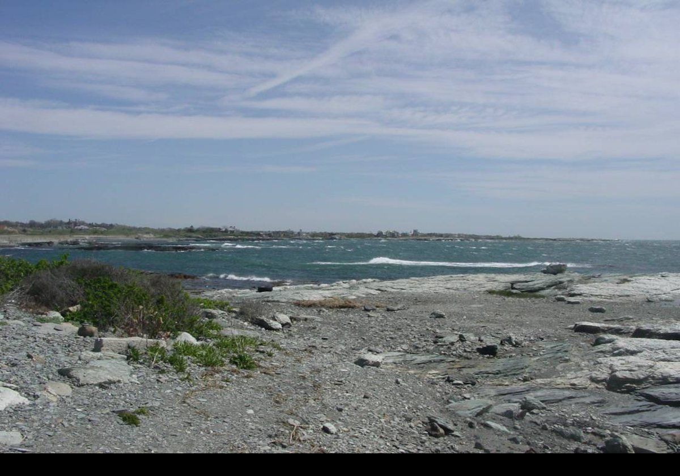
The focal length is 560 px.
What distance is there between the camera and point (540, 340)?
14.6 metres

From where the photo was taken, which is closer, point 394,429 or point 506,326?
point 394,429

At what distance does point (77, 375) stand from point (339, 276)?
126 ft

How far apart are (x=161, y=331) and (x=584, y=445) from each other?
7.63m

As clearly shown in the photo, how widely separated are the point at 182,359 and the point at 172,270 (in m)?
44.2

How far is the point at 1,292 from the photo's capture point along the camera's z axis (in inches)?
485

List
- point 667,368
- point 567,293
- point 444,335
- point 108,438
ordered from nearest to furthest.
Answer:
point 108,438 → point 667,368 → point 444,335 → point 567,293

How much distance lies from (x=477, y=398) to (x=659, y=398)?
2594 mm

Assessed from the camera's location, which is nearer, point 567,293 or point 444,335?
point 444,335

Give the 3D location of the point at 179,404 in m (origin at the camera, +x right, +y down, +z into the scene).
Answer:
(-2.07, 2.14, 7.23)

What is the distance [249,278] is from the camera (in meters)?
43.5

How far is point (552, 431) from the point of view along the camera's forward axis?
7.50m

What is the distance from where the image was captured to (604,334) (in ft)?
49.0

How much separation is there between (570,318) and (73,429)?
17813 millimetres

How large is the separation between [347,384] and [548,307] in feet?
53.8

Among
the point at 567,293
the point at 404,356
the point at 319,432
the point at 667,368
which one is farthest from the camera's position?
the point at 567,293

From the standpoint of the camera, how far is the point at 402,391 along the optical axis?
941cm

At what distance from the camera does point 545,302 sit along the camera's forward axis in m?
25.8

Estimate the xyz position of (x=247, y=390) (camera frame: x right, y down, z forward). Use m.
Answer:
(-1.38, 2.29, 8.41)

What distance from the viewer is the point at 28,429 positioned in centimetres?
565

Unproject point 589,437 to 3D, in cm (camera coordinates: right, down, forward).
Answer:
(323, 259, 729)

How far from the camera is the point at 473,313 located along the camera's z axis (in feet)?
70.0

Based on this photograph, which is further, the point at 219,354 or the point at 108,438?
the point at 219,354
